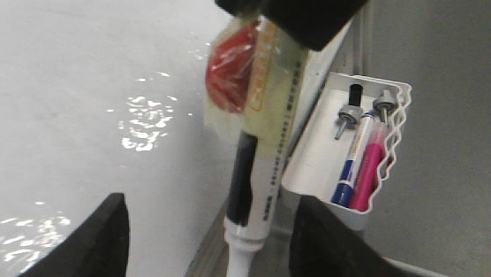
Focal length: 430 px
Query: Give a pixel on the blue marker, and its distance along the optical axis in centimeters.
Result: 351,164, 44.8 cm
Query: Where in the image do you see the pink marker, and how far from the camera (in centimeters)?
Result: 368,173, 43.5 cm
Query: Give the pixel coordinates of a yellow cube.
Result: I don't see a yellow cube.
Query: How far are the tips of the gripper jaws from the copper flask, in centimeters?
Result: This image doesn't seem to have a copper flask in it.
